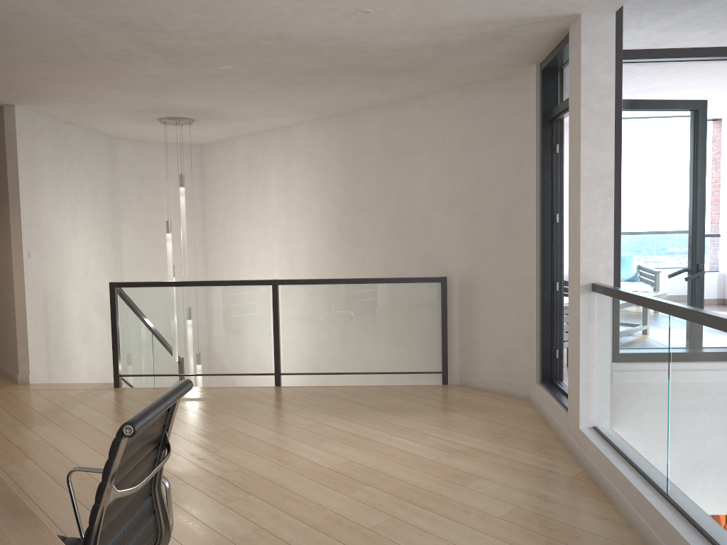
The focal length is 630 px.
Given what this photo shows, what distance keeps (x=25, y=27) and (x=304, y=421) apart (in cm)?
321

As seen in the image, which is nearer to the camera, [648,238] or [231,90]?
[648,238]

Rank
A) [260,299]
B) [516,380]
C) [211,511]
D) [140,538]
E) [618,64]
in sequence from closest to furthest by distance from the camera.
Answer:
[140,538], [211,511], [618,64], [516,380], [260,299]

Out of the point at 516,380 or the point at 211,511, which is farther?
the point at 516,380

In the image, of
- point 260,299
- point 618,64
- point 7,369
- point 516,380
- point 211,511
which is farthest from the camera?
point 7,369

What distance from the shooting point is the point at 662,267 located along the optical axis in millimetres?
3967

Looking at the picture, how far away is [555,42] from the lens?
4.31 meters

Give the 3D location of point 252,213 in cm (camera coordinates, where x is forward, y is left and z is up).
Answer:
(821, 145, 76)

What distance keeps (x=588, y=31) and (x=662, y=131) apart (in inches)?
30.7

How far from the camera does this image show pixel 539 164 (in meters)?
4.91

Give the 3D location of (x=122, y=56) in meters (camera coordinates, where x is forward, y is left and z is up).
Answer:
(4.43, 1.70, 1.52)

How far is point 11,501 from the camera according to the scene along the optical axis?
1671 millimetres

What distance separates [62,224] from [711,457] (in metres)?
6.49

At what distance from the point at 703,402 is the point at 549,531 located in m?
0.98

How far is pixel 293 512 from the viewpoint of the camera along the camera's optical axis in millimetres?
3247

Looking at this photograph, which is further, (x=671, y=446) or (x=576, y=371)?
(x=576, y=371)

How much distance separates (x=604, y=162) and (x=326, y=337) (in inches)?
119

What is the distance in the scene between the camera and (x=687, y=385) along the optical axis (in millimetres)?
2656

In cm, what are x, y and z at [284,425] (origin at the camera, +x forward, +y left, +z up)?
(471, 59, -114)

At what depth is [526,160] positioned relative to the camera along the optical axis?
5169 millimetres

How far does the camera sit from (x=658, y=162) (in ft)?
12.9

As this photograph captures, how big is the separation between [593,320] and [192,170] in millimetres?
6670

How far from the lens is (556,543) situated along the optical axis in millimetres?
2876
